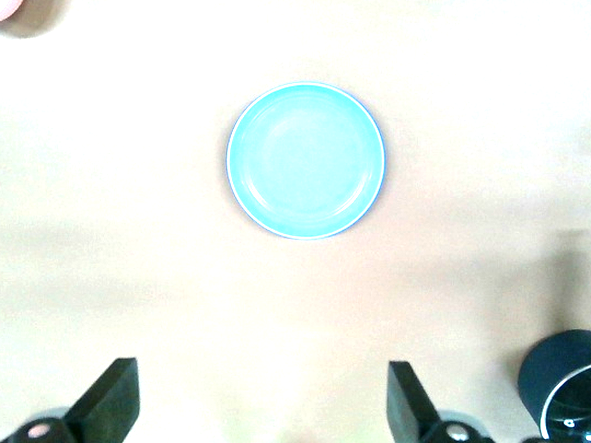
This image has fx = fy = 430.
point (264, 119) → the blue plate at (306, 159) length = 76 millimetres
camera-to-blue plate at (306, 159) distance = 555 millimetres
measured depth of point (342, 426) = 667 millimetres
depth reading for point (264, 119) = 542 millimetres
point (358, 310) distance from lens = 614 millimetres
